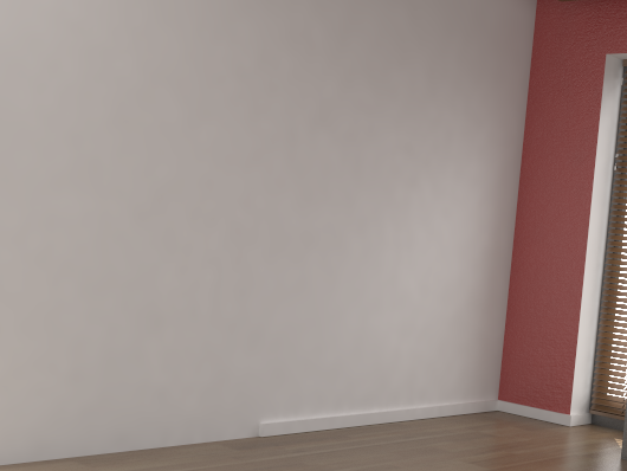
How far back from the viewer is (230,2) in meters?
4.55

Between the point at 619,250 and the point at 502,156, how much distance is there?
2.81 feet

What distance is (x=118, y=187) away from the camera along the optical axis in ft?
13.9

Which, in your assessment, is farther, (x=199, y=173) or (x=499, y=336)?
(x=499, y=336)

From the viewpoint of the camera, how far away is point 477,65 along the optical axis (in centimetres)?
580

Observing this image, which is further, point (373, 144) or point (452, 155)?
point (452, 155)

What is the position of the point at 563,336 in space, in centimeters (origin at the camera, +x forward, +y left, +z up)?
(588, -142, -58)

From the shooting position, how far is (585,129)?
5871 millimetres

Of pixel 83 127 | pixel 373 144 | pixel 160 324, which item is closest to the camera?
pixel 83 127

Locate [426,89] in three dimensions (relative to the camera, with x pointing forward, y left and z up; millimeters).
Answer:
(5505, -594, 767)

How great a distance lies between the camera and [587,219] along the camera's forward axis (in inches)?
229

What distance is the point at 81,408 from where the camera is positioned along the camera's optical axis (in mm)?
4168

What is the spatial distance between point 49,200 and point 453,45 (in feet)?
8.34

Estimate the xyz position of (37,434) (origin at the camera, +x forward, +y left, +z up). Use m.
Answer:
(4.04, 1.04, -0.76)

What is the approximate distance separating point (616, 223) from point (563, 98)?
2.55 ft

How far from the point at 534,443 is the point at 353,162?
1.68 meters

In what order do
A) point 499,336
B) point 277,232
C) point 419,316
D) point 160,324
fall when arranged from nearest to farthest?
point 160,324 < point 277,232 < point 419,316 < point 499,336

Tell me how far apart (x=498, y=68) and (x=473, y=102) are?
302mm

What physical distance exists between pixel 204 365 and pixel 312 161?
1.09 metres

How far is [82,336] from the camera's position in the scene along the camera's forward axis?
13.6 feet

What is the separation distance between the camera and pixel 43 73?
3960 mm

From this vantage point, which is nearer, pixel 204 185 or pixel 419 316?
pixel 204 185

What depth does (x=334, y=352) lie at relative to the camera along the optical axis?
16.9 feet
